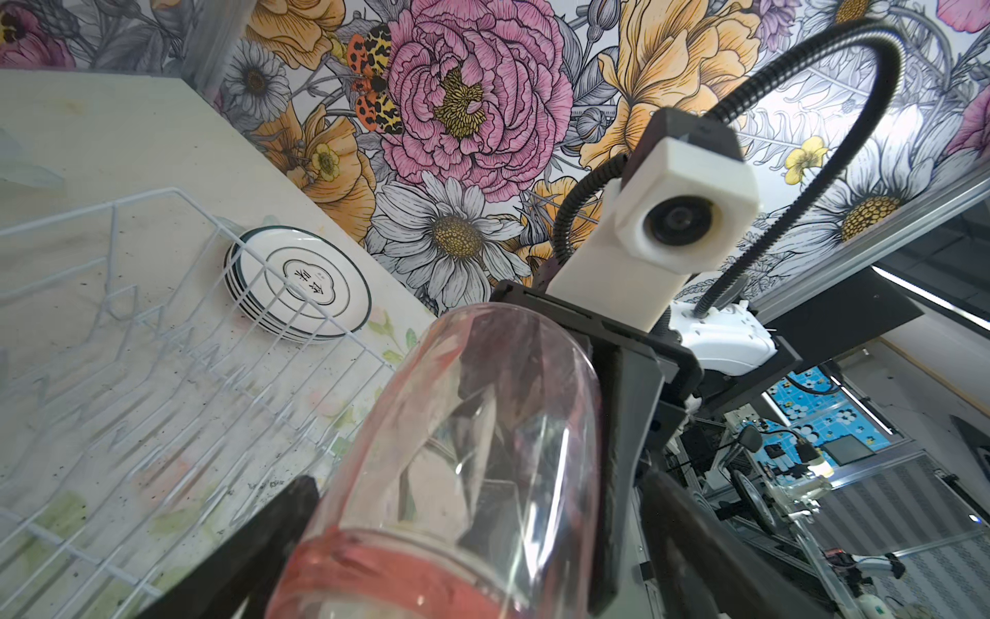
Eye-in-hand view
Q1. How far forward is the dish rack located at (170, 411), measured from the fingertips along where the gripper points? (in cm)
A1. 18.6 cm.

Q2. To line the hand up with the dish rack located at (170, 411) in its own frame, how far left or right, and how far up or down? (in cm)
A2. Left by 28.6 cm, then down by 14.5 cm.

